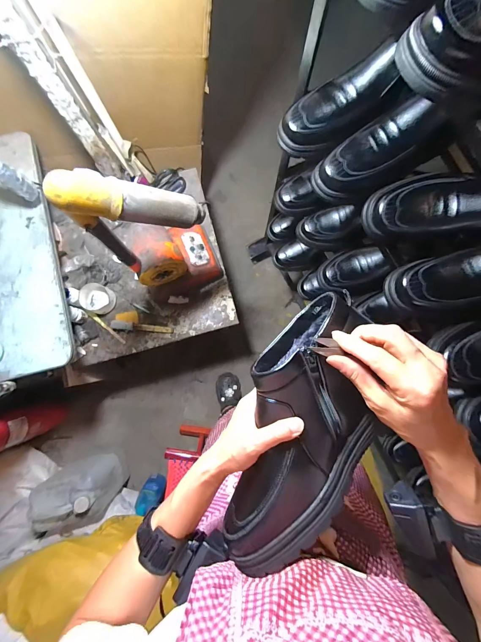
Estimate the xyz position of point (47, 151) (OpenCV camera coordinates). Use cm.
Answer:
(-62.3, -54.7, 87.3)

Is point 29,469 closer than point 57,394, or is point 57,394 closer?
point 29,469

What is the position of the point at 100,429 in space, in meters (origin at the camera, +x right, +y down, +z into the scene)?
(-0.635, 0.491, 1.229)

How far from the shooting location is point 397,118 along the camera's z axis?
411mm

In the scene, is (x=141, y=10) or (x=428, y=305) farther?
(x=141, y=10)

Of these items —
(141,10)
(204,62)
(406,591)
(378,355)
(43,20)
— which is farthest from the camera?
(204,62)

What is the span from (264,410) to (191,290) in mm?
661

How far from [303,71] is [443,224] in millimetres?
348

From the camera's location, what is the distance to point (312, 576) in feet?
0.799

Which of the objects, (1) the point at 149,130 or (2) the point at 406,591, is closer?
(2) the point at 406,591

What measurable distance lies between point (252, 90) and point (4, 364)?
1434mm

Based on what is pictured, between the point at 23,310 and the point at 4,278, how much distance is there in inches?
4.13

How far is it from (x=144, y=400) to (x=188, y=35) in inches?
48.58

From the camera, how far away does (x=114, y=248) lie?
0.564 meters

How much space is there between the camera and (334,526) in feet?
1.133

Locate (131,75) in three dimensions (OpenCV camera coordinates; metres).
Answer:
(-0.275, -0.616, 0.680)

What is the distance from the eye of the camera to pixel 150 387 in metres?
1.249

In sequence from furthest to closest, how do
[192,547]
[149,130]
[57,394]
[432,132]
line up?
[57,394] → [149,130] → [432,132] → [192,547]

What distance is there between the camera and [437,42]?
0.773 feet

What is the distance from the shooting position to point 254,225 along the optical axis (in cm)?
131.1

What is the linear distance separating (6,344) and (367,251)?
0.924m

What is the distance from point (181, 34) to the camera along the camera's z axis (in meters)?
0.598

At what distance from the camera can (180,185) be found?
0.931 m
